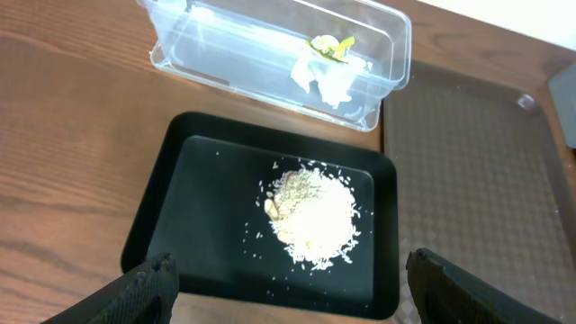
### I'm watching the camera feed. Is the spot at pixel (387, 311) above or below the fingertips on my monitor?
In the image, the spot at pixel (387, 311) is below the fingertips.

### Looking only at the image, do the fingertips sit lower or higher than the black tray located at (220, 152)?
The fingertips are lower in the image.

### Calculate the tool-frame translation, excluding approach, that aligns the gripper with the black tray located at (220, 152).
Shift 85 millimeters to the left and 75 millimeters down.

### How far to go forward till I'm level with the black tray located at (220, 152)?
Close to 258 millimeters.

